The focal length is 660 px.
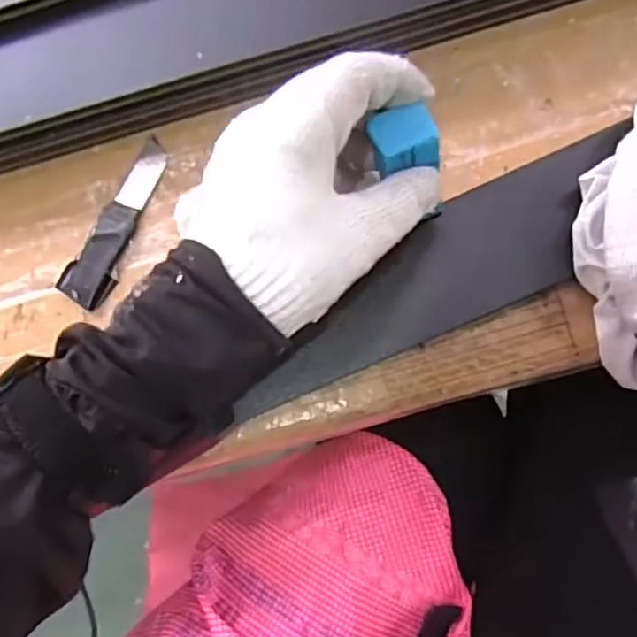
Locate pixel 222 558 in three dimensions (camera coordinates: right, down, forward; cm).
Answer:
(-6.1, 15.4, 42.5)

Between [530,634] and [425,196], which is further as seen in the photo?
[530,634]

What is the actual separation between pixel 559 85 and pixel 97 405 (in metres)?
0.280

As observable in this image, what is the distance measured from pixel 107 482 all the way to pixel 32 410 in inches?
1.54

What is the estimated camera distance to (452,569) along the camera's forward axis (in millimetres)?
395

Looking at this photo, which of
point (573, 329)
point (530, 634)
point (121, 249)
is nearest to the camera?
point (573, 329)

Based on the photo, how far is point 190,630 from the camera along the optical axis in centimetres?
39.8

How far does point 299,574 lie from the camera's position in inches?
15.67

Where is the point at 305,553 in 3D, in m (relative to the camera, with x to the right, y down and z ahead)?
(-0.008, 0.141, 0.400)

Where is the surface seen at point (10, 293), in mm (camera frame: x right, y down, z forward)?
(-177, -14, 380)

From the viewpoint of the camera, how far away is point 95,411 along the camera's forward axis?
0.743ft

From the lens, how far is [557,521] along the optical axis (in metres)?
0.431

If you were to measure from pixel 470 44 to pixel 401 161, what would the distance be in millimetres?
119

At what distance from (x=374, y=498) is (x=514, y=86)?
0.810 ft

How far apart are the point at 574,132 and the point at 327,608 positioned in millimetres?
297

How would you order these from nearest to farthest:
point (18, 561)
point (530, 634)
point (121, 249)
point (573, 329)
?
point (18, 561) < point (573, 329) < point (121, 249) < point (530, 634)

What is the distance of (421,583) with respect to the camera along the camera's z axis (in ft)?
1.289

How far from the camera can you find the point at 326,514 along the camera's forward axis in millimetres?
407

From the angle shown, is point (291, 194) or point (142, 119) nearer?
point (291, 194)

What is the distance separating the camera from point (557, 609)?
1.339 ft

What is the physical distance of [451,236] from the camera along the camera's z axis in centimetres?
36.4

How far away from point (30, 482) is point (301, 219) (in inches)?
5.19

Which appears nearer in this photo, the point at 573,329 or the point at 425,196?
the point at 425,196
